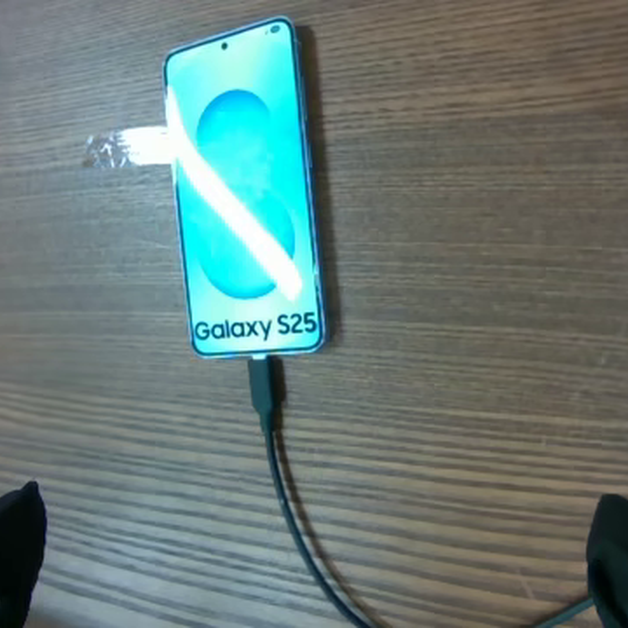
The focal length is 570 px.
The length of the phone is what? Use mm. 146 mm
